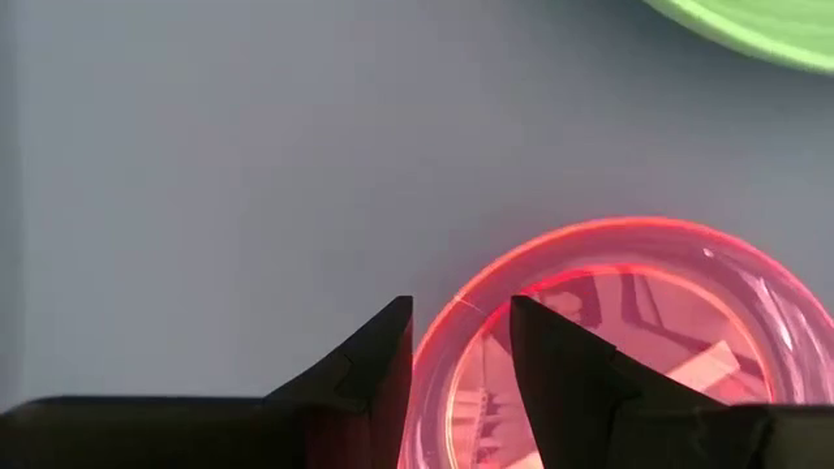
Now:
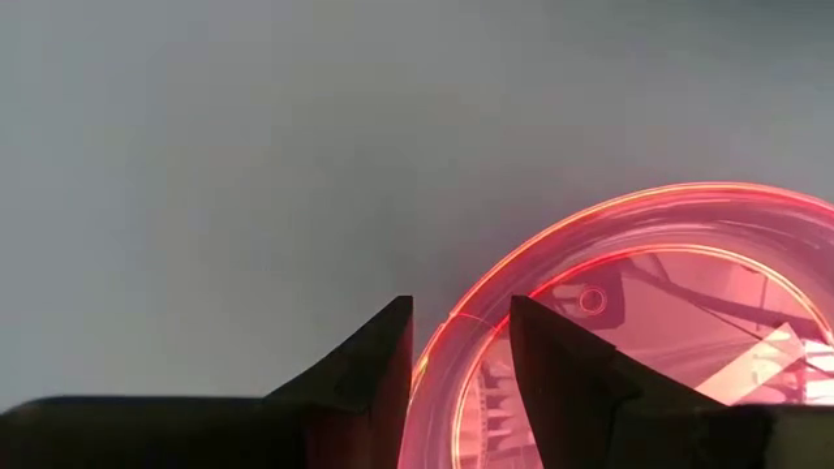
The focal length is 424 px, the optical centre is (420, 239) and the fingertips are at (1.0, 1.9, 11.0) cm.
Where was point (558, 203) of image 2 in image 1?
[543, 220]
